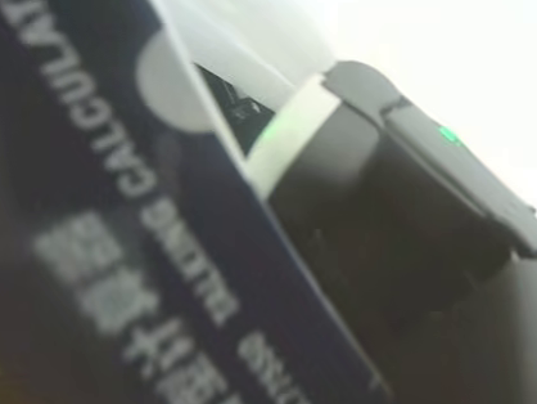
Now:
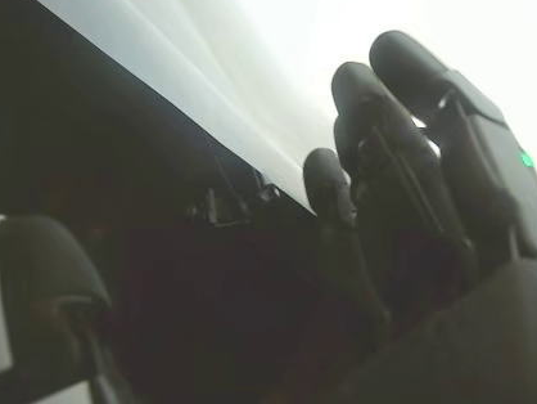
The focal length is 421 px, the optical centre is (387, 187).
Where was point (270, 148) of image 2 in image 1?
[237, 49]
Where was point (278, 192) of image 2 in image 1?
[257, 107]
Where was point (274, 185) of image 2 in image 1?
[251, 100]
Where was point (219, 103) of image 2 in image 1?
out of view
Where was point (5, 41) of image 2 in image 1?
out of view
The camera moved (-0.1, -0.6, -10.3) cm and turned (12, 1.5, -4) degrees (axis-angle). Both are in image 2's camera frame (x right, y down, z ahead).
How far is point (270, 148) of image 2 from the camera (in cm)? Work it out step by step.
Match in image 1: (237, 49)
Lens distortion: small
With the camera's turn undone = (237, 49) rotated by (-12, -1.5, 4) degrees = (238, 131)
Parallax in x = 238 − 270 = -32 px
Pixels from centre = 238 − 387 = -149 px
Depth = (focal length × move right − pixels from centre × move ahead) ÷ parallax = (421 × (-0.1) − (-149) × (-10.3)) ÷ (-32) = (-42.1 − 1534.7) ÷ (-32) = -1576.8 ÷ (-32) = 49.3 cm
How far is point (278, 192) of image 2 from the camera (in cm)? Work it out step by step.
Match in image 1: (257, 107)
Lens distortion: small
With the camera's turn undone = (257, 107) rotated by (-12, -1.5, 4) degrees = (250, 187)
Parallax in x = 250 − 278 = -28 px
Pixels from centre = 250 − 387 = -137 px
Depth = (focal length × move right − pixels from centre × move ahead) ÷ parallax = (421 × (-0.1) − (-137) × (-10.3)) ÷ (-28) = (-42.1 − 1411.1) ÷ (-28) = -1453.2 ÷ (-28) = 51.9 cm
